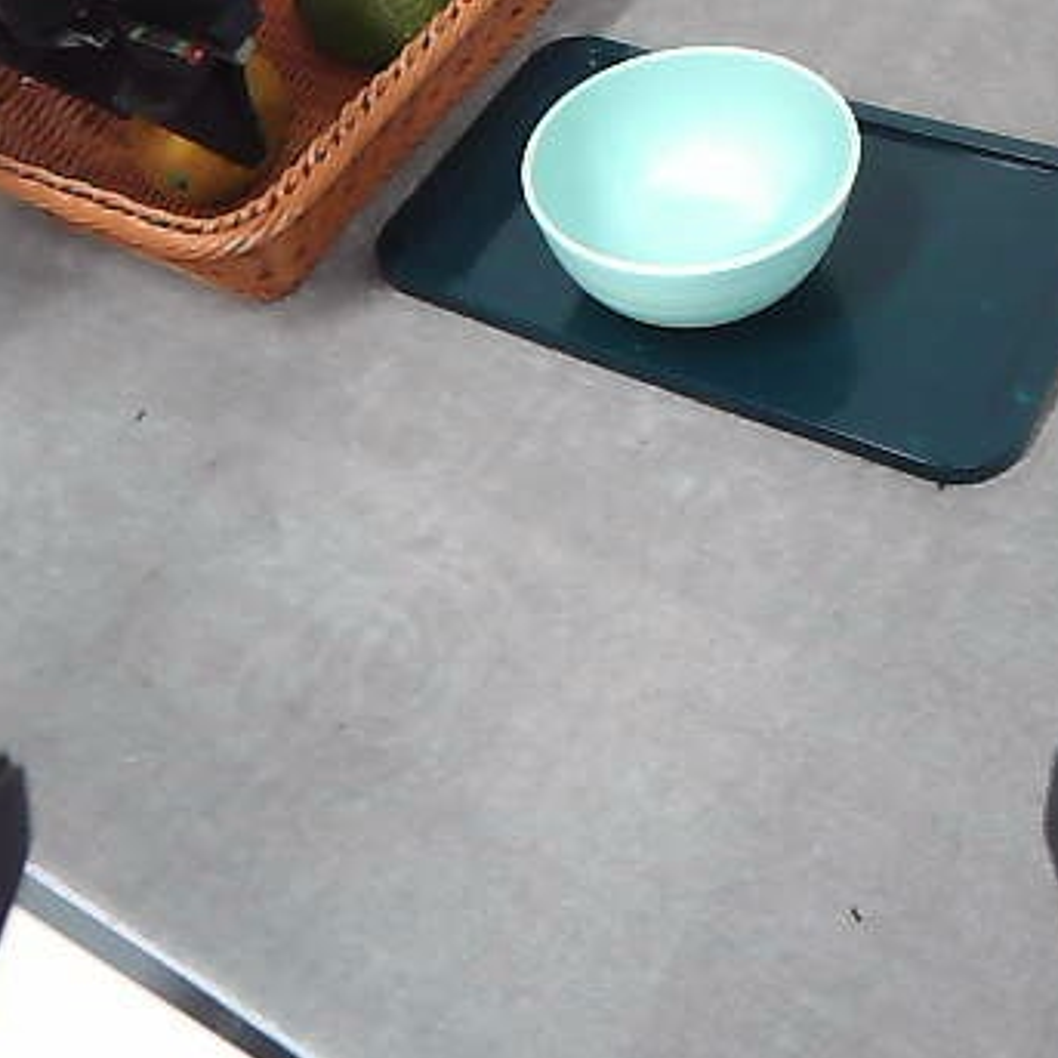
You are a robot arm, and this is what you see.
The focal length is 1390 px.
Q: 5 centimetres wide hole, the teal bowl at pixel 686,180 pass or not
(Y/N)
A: N
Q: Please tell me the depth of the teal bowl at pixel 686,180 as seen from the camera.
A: 545 millimetres or so.
